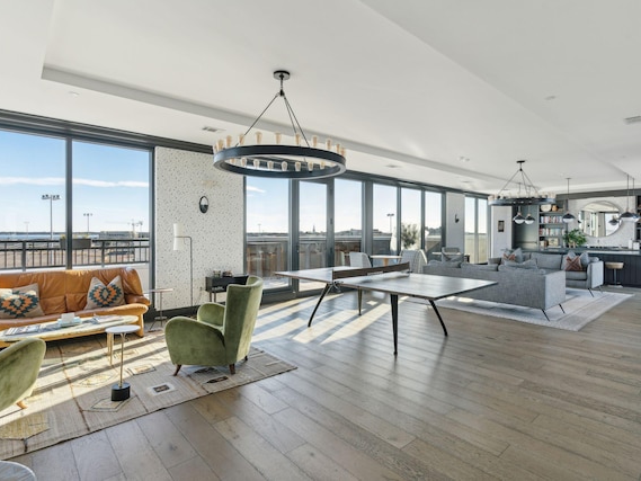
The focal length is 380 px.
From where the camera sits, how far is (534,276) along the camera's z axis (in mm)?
5579

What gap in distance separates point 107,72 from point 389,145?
431cm

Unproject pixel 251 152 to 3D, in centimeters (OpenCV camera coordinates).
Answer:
(-60, -77, 332)

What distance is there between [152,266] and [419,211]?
23.0ft

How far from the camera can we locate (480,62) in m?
2.94

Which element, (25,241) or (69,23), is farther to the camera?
(25,241)

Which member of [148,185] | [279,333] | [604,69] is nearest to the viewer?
[604,69]

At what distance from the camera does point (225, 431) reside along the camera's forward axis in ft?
8.35

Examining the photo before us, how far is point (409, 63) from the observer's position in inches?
133

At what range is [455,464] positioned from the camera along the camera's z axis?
213 cm

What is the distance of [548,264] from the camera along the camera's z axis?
8.31 metres

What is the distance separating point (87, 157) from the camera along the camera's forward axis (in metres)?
5.92

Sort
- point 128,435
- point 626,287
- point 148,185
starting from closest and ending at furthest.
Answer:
point 128,435 < point 148,185 < point 626,287

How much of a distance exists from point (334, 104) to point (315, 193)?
3481mm

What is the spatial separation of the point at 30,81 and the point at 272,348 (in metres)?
3.58

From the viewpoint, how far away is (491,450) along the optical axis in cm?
227

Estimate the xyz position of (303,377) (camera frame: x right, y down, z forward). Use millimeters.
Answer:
(-150, 1251, 3440)

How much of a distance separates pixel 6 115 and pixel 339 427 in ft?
17.0

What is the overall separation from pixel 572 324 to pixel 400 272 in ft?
8.33

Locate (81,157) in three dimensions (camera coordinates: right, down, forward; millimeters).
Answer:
(-3343, -1171, 5417)

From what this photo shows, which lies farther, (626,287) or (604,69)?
(626,287)

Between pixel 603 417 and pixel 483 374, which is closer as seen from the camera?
pixel 603 417

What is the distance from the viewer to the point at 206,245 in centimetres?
625
